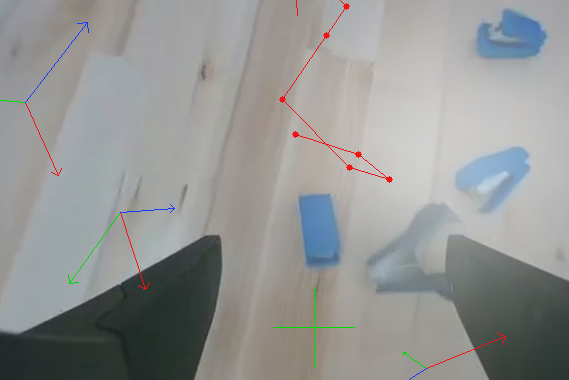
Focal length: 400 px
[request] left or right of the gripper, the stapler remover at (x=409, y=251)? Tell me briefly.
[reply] Right, that's it.
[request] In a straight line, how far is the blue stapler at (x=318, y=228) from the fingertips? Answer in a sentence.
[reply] It measures 9.0 cm.
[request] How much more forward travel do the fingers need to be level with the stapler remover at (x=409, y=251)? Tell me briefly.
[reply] Around 8.3 cm forward.
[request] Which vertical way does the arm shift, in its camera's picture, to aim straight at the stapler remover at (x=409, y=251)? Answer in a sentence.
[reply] Shift down.
